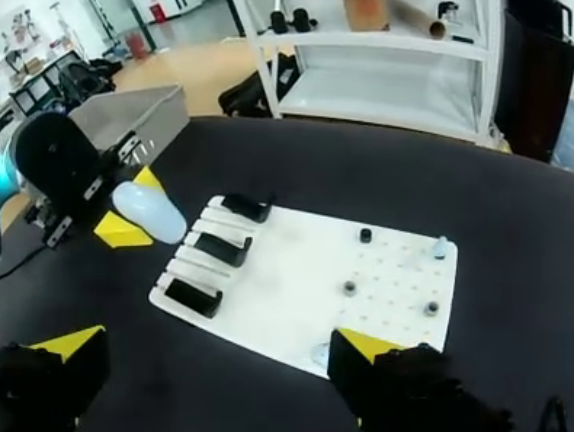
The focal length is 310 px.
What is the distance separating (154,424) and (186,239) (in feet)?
0.70

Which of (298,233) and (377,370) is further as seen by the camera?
(298,233)

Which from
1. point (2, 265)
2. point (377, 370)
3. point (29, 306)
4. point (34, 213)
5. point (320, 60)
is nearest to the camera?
point (377, 370)

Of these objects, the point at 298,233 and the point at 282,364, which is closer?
the point at 282,364

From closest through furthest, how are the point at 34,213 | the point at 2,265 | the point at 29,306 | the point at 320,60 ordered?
the point at 34,213 < the point at 29,306 < the point at 2,265 < the point at 320,60

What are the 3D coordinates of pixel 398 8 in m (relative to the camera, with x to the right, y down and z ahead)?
(0.603, -1.003, 1.187)

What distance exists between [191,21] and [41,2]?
6.916 ft

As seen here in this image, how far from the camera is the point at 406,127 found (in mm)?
1400

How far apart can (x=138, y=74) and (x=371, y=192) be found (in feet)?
12.04

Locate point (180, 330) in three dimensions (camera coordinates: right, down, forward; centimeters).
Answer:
(-10.3, 11.5, 27.9)

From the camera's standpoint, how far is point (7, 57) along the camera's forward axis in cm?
221.2

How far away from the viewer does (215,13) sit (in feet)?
10.54

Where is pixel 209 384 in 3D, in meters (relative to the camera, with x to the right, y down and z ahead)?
(-0.063, 0.152, 0.240)

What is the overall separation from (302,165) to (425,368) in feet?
1.14

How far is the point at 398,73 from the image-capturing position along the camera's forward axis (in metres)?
1.65

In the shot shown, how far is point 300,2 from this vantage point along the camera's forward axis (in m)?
1.46

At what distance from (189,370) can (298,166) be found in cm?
27.8

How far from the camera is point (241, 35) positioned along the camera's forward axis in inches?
125.65

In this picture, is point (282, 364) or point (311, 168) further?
point (311, 168)

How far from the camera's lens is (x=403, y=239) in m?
0.30

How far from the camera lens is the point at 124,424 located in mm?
216

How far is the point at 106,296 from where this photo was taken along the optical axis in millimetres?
318

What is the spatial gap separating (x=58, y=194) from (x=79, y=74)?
2583 millimetres
